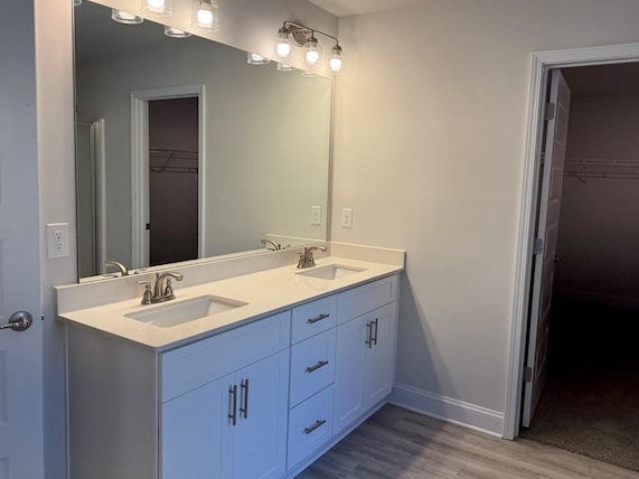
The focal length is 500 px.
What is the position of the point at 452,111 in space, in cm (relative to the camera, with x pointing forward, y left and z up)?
(279, -76, 73)

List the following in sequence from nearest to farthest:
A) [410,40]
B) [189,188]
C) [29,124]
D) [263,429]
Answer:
[29,124] < [263,429] < [189,188] < [410,40]

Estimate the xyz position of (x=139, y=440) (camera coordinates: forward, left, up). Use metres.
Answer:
(1.69, 0.60, -0.67)

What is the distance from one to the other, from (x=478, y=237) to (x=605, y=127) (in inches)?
143

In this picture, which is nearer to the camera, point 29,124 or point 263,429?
point 29,124

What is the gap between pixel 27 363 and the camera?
1.73 metres

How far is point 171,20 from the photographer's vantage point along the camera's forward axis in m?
2.15

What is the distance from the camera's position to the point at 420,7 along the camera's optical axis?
9.32ft

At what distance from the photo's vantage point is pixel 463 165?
2.78m

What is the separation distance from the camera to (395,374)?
3.15 m

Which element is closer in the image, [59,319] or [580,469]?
[59,319]

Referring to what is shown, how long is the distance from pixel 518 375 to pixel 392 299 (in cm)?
81

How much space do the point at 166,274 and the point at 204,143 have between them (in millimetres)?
724

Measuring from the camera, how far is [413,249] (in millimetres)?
3007

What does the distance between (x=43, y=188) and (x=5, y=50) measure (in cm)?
46

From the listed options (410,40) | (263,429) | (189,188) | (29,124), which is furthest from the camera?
(410,40)

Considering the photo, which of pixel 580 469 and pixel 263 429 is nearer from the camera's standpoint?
pixel 263 429

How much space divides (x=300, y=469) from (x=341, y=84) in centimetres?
224

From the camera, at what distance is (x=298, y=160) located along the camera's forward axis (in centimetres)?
306

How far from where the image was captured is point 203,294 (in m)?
2.23

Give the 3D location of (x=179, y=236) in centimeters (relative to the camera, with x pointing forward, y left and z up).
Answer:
(237, 66, 1)

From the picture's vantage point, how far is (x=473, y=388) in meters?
2.88

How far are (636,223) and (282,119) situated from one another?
4.39m
